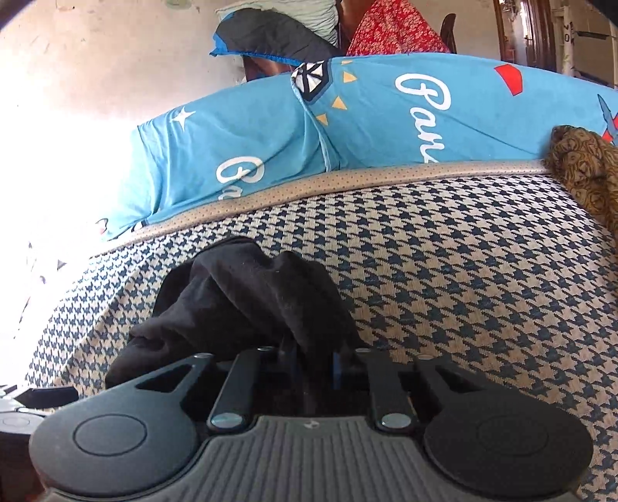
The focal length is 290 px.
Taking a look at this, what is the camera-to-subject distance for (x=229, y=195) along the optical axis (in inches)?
15.85

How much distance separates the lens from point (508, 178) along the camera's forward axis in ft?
1.065

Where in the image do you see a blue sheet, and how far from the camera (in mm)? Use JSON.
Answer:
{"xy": [386, 115], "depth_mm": 346}

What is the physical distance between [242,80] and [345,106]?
1.285m

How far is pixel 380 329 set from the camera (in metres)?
0.221

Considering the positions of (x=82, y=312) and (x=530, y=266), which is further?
(x=82, y=312)

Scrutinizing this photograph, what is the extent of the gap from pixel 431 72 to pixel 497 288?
1.022 ft

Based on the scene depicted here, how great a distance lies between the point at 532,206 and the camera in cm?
27.2

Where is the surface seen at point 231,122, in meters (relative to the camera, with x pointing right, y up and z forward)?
(-0.114, 0.209, 0.364)

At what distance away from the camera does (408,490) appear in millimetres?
36

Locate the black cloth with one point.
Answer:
(247, 301)

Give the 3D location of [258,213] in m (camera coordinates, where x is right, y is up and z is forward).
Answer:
(-0.070, 0.074, 0.379)

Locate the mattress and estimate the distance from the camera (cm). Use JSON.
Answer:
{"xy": [463, 270], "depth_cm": 23.9}

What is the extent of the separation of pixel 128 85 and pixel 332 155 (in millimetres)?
948

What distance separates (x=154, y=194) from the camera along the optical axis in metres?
0.414

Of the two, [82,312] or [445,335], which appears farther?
[82,312]

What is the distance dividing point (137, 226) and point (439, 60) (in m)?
0.545

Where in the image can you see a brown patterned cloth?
[587, 165]

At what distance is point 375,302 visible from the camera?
0.240 metres

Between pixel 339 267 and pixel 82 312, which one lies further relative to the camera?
pixel 82 312

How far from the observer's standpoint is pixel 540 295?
19.8 cm
